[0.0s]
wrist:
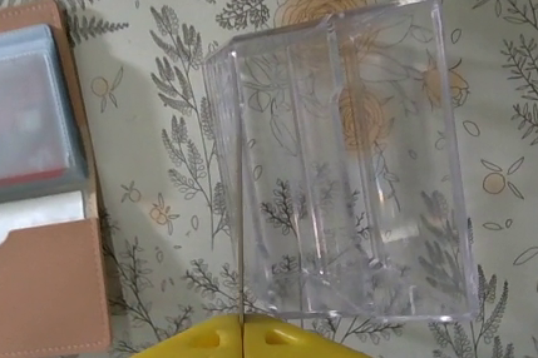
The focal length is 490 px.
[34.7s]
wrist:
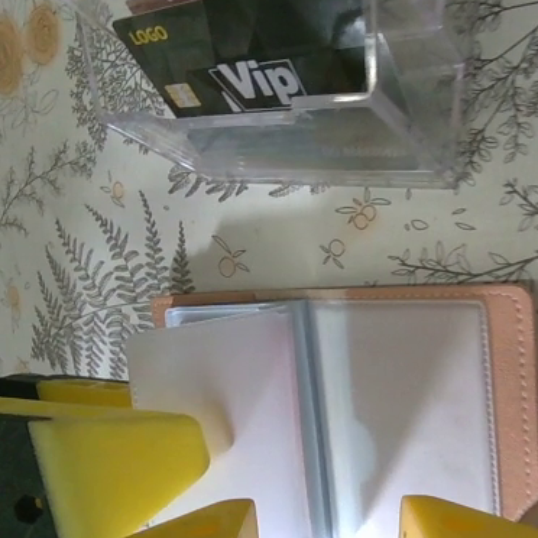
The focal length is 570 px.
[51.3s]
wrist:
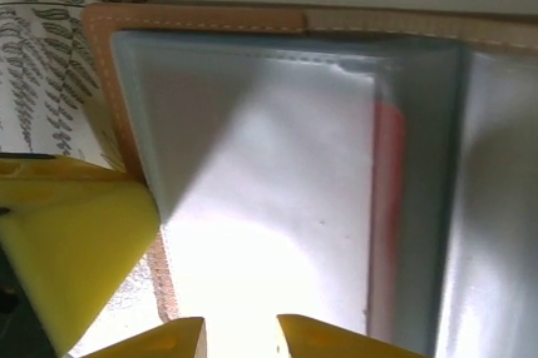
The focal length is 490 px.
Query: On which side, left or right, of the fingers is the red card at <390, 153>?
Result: Right
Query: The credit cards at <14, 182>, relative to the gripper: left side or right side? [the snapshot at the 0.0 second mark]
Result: Left
